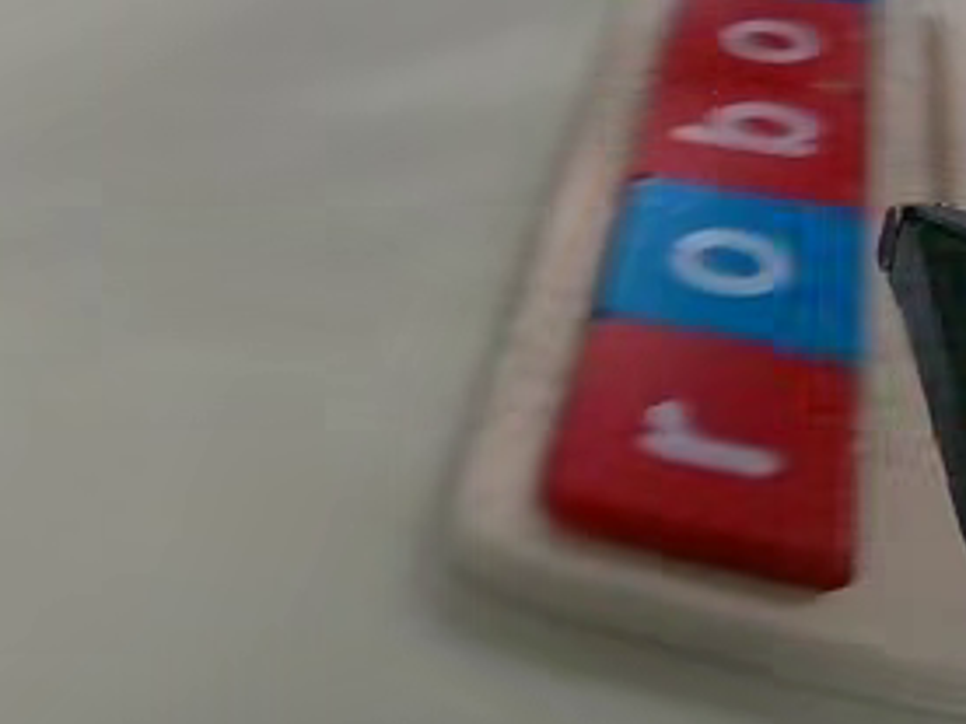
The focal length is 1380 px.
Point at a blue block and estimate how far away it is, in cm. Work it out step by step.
Location: (726, 264)
Edge pixels: (612, 250), (858, 286)
Size in pixels = √((858 - 612)² + (286 - 250)²) = 249 px
Real size ≈ 3.0 cm
Distance from the camera = focal length × real size / size in pixels = 1380 × 3.0 / 249 = 16.6 cm
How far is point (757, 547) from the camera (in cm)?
13.7
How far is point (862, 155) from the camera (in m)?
0.19
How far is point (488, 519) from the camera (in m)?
0.15
